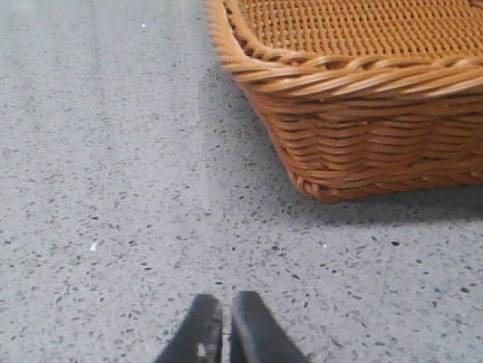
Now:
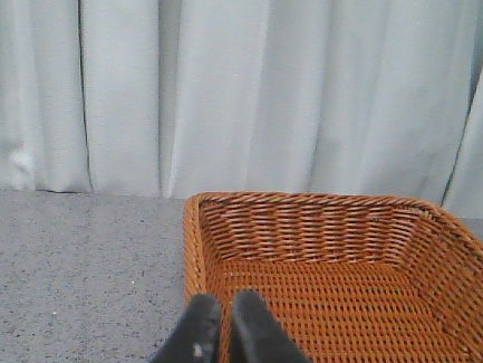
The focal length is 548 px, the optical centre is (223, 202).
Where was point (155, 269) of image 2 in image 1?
[168, 16]
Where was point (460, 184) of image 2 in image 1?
out of view
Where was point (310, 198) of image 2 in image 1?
out of view
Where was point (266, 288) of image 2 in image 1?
[293, 12]
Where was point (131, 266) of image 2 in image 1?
[141, 15]
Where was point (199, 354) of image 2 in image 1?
on the gripper
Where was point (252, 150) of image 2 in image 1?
out of view
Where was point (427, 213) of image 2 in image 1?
out of view
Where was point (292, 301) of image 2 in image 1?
[325, 18]
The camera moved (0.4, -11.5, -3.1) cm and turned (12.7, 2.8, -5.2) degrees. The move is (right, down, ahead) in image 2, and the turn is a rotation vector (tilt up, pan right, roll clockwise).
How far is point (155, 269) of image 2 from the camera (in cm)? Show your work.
Match in image 1: (168, 16)
Lens distortion: small
Corrected for the turn = (168, 16) rotated by (-12.7, -2.8, 5.2) degrees = (155, 138)
Shift in y = 138 - 269 = -131 px
Pixels from centre = 138 - 202 = -64 px
Depth = (focal length · move down - pixels from centre · move ahead) / shift = (548 · (-11.5) - (-64) · (-3.1)) / (-131) = (-6302 - 198.4) / (-131) = -6500.4 / (-131) = 49.6 cm
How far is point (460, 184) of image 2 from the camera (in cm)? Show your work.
Match in image 1: out of view, so can't triangulate
Estimated depth ≈ 66.5 cm
